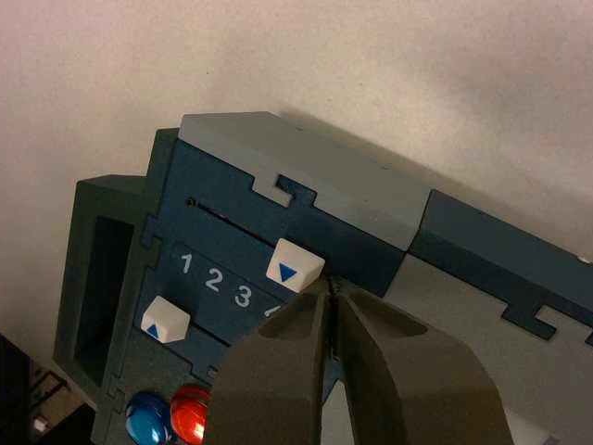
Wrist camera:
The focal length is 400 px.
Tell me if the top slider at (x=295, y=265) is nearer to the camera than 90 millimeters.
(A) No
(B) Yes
(A) No

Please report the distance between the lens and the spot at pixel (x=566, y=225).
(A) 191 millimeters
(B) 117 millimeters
(A) 191 millimeters

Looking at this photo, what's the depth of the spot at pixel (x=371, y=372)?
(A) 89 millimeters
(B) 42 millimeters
(A) 89 millimeters

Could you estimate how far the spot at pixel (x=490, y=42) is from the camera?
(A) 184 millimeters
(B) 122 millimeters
(A) 184 millimeters

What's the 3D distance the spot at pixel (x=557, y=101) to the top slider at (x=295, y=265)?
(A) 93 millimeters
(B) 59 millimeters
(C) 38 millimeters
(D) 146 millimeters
(D) 146 millimeters

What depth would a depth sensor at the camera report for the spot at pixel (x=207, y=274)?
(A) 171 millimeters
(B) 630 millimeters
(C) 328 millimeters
(A) 171 millimeters

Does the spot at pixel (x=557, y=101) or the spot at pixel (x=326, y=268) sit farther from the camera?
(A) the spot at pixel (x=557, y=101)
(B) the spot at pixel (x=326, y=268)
(A) the spot at pixel (x=557, y=101)

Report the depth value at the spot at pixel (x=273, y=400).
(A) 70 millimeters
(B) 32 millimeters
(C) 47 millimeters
(A) 70 millimeters

